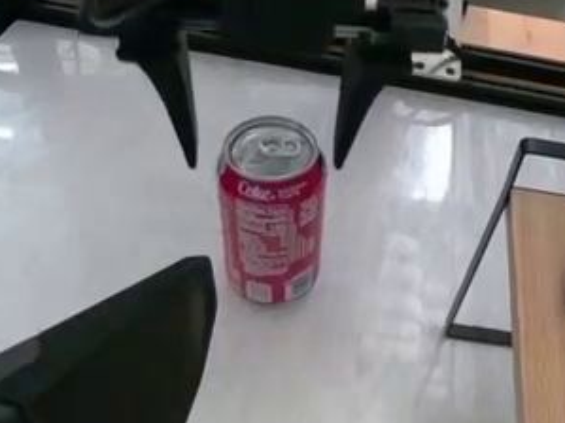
straight-line distance point column 12, row 248 to point column 482, row 316 (inches) = 13
point column 308, row 371 camera depth (inches) = 16
point column 401, row 410 observed depth (inches) = 15
dist point column 443, row 386 to point column 308, row 371 (inches) = 4
depth reading for point column 12, row 248 (inches) = 18
point column 63, row 165 depth value (inches) = 21
